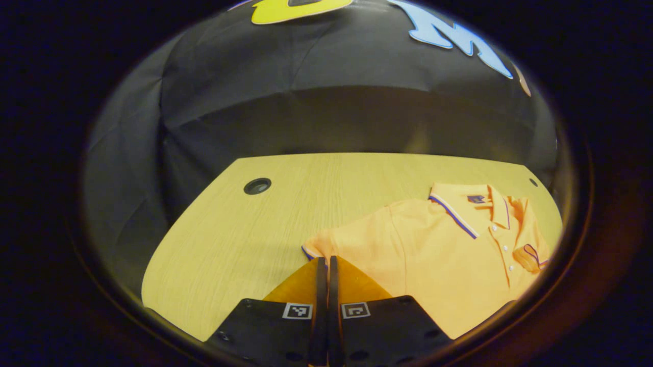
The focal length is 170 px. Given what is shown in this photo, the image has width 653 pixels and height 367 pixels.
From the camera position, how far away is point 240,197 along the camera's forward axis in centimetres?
26.6

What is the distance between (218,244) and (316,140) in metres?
0.327

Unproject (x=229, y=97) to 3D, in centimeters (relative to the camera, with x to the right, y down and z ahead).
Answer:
(-26.3, -27.8, 31.9)

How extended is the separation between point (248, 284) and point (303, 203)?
6.04 inches

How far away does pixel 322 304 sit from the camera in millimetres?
71

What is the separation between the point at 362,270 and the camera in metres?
0.140

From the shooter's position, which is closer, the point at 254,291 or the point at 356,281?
the point at 356,281

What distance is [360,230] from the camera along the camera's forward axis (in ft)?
0.611

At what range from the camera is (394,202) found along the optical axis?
0.757 ft

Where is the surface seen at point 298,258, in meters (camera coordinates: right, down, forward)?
(-0.031, 0.088, 0.161)

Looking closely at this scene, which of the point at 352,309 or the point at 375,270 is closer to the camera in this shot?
the point at 352,309

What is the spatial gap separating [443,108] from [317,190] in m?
0.374

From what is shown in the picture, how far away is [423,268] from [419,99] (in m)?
0.377

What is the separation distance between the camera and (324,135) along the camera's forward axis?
373 millimetres

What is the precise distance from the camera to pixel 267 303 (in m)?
0.062

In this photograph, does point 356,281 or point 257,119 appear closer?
point 356,281

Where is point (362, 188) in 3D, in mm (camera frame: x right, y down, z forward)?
(61, 1, 267)

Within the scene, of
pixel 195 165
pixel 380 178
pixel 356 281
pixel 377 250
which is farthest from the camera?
pixel 195 165

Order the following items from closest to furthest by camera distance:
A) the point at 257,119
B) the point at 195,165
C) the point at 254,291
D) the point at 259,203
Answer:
the point at 254,291, the point at 259,203, the point at 257,119, the point at 195,165

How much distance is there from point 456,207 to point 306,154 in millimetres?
344

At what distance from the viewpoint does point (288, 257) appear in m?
0.163

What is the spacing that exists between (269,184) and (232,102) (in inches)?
11.61

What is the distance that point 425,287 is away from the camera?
0.113 metres
